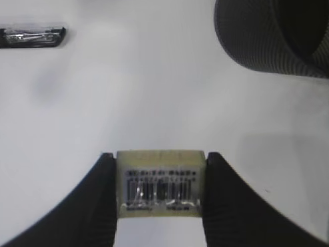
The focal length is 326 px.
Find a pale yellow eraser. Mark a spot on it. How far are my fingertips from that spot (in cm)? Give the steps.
Where the fingertips would meet: at (158, 162), depth ~ 12.1 cm
Pale yellow eraser: at (160, 182), depth ~ 11.0 cm
Forward = object depth - fingertip depth = 11.0 - 12.1 = -1.1 cm
Right of the fingertips ~ 0.1 cm
Down from the fingertips ~ 0.5 cm
Distance = sqrt(forward**2 + right**2 + down**2) = sqrt((-1.1)**2 + 0.1**2 + 0.5**2) = 1.2 cm
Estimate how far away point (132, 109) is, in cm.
23.5
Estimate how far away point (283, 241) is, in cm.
6.7
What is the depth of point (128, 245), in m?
0.245
